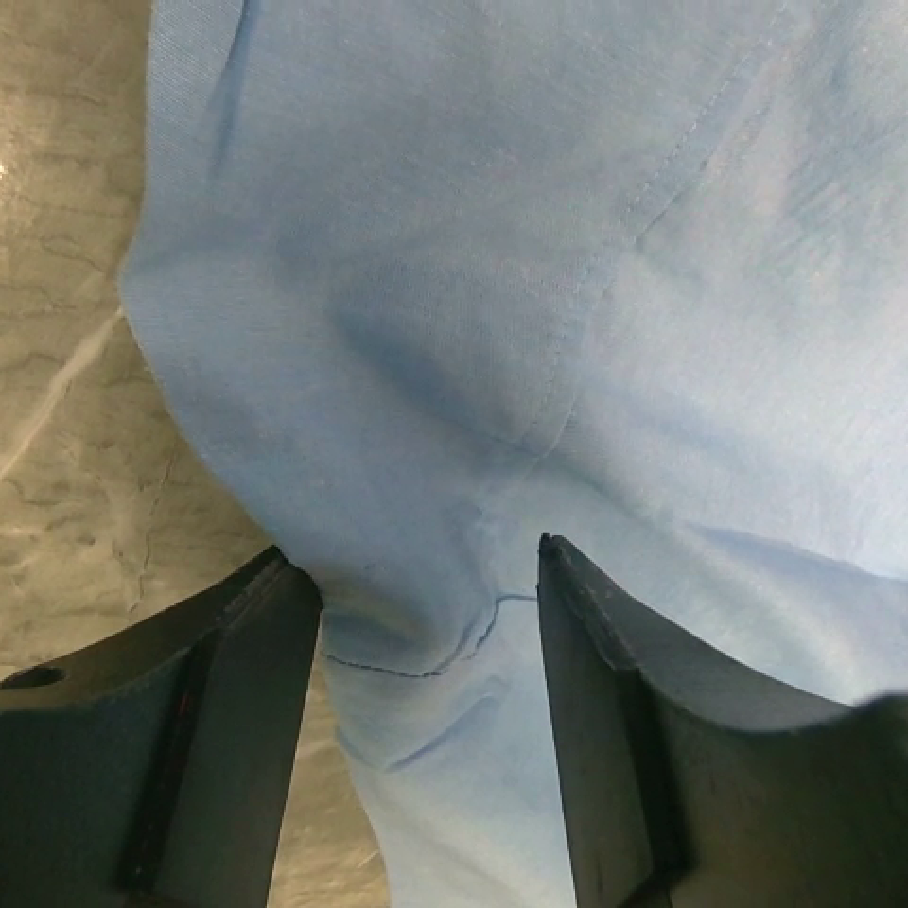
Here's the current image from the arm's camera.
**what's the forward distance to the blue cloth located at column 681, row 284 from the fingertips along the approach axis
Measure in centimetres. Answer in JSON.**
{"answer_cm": 5.8}

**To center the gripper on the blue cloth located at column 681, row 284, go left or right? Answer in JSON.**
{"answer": "right"}

